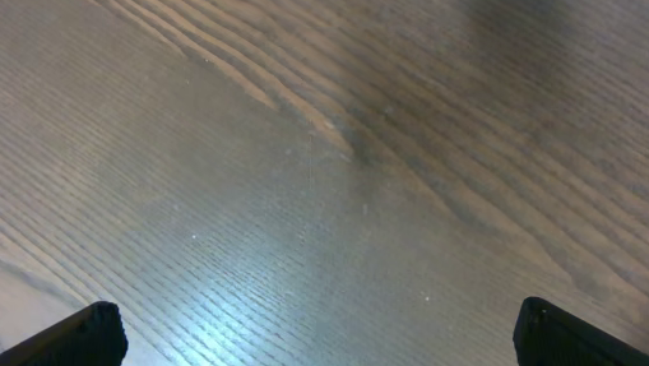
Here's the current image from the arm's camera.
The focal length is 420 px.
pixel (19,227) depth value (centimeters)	28
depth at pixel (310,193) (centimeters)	28
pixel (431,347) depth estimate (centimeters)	27
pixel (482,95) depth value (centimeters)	28
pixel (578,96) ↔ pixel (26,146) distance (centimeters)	38
